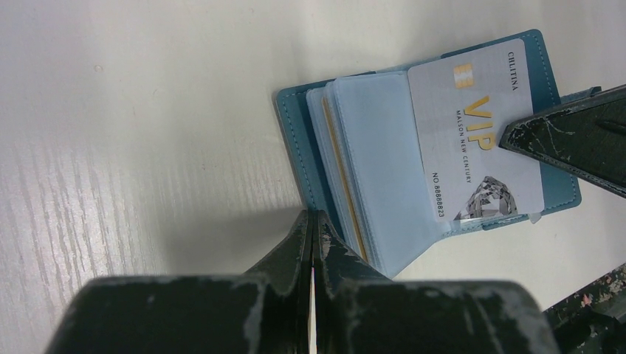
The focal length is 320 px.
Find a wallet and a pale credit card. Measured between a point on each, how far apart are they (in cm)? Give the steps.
Wallet: pixel (346, 117), depth ≈ 13.7 cm
Pale credit card: pixel (470, 88), depth ≈ 15.5 cm
Gap in the image plane ≈ 6.5 cm
Depth gap = 15.5 − 13.7 = 1.8 cm
Total distance = √(gap in the image plane² + depth gap²) = √(6.5² + 1.8²) = 6.7 cm
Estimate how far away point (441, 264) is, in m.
0.191
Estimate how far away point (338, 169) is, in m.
0.142
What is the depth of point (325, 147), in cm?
14.2
